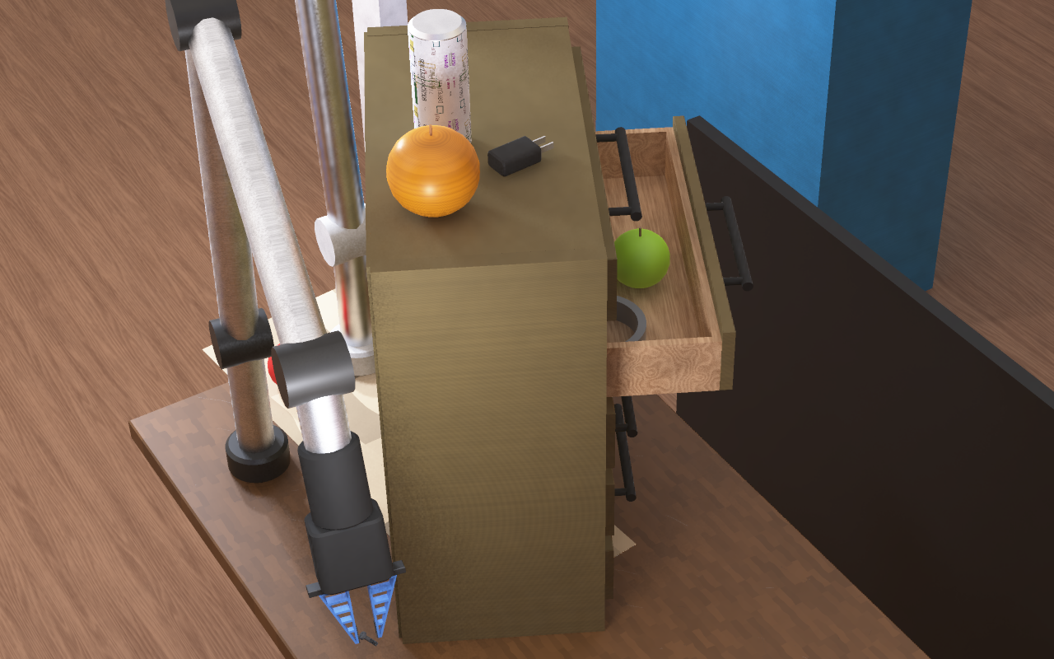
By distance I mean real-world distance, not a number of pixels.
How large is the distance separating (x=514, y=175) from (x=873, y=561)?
0.94 m

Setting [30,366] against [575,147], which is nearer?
[575,147]

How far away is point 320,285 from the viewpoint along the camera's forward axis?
3.58m

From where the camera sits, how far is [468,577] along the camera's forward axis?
1.97 m

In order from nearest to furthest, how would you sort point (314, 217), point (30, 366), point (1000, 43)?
point (30, 366) < point (314, 217) < point (1000, 43)

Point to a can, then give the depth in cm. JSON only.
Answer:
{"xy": [440, 70], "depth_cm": 178.8}

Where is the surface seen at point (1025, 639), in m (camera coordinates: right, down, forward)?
(0.577, 0.359, 2.292)

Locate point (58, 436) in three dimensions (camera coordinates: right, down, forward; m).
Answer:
(-0.775, 0.177, 3.279)

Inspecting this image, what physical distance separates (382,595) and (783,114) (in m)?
1.66

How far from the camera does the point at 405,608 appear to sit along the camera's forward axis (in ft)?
6.52

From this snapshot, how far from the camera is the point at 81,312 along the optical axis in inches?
139.16

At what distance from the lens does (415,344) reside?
177.3 cm

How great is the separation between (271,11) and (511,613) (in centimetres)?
260.7

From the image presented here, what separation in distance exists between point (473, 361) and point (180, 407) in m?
0.64

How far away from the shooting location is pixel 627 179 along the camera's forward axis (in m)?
1.91

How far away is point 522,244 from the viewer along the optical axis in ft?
5.73

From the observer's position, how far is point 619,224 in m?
2.07

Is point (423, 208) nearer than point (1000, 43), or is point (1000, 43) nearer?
point (423, 208)
